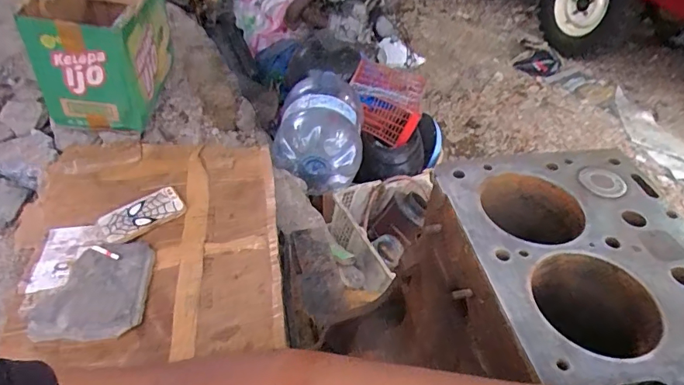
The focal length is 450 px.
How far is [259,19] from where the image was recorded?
1850mm

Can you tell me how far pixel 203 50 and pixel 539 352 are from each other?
4.615ft

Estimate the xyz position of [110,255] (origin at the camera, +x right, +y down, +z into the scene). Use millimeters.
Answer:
(-399, 109, 780)

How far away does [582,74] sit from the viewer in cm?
252.7

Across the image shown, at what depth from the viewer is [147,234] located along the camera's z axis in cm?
84.6

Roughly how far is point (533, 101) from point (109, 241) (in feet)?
7.221

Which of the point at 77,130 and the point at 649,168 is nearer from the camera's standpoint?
the point at 77,130

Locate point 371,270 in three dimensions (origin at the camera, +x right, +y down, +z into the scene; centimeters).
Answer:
(7.6, 20.5, 118.9)

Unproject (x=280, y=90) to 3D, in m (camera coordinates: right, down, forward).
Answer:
(-0.218, -0.361, 1.600)

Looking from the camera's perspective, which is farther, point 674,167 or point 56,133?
point 674,167

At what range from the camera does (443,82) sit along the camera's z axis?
8.145 ft

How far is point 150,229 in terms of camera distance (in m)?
0.848

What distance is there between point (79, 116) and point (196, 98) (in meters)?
0.356

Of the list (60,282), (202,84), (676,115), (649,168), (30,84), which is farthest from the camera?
(676,115)

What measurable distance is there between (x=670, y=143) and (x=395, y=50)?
55.90 inches

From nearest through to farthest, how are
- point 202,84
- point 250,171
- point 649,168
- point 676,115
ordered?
1. point 250,171
2. point 202,84
3. point 649,168
4. point 676,115

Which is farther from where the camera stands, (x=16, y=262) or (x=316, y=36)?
(x=316, y=36)

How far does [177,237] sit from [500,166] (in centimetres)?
64.9

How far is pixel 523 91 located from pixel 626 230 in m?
2.318

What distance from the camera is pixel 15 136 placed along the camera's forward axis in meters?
1.011

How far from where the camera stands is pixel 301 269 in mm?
865

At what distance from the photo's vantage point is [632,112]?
238.7cm

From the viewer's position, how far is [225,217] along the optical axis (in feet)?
2.862
